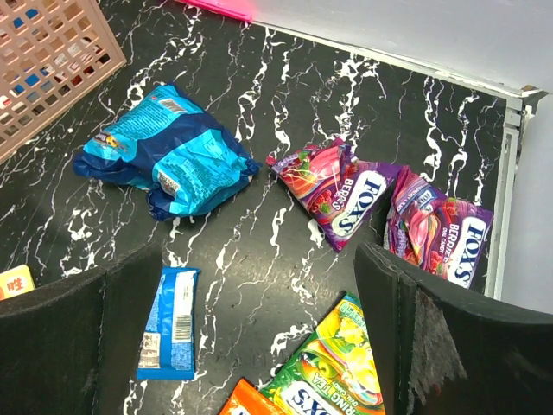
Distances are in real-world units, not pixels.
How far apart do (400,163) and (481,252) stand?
0.533 feet

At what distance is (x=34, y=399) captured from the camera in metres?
0.070

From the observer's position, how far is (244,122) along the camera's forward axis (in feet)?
1.584

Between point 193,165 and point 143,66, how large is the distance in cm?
21.5

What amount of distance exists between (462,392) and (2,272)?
0.501m

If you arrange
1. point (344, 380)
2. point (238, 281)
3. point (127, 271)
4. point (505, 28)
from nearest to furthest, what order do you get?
point (127, 271) < point (344, 380) < point (238, 281) < point (505, 28)

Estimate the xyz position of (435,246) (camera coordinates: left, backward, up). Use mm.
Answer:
(-195, -418, -45)

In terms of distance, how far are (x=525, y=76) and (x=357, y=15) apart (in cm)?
27.8

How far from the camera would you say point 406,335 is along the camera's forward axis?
97 millimetres

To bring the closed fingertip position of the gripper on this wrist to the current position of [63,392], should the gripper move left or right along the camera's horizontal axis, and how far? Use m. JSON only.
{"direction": "left", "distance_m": 0.041}

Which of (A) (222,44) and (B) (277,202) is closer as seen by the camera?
(B) (277,202)

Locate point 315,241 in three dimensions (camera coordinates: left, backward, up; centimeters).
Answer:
(-5.1, -44.6, -4.0)

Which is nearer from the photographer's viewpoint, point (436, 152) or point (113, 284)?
point (113, 284)

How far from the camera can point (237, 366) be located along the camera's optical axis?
0.400 metres

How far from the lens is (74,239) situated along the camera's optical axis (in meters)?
0.423

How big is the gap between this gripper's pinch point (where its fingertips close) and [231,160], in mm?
284

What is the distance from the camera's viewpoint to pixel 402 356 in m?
0.100

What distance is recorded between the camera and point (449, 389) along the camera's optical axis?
0.248 feet

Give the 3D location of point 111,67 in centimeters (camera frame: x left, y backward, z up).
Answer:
(23.7, -48.2, 20.4)

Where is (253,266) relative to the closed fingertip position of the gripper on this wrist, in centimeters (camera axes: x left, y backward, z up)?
(2.2, -28.2, -5.4)

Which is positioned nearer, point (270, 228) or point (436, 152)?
point (270, 228)

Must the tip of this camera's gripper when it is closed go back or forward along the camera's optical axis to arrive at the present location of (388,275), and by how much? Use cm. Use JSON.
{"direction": "back", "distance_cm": 3.9}

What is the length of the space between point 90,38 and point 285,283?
15.52 inches

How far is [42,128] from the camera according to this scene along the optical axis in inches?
17.92

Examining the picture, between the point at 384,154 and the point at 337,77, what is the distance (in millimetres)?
139

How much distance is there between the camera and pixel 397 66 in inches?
20.77

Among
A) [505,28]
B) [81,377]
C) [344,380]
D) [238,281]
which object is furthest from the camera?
[505,28]
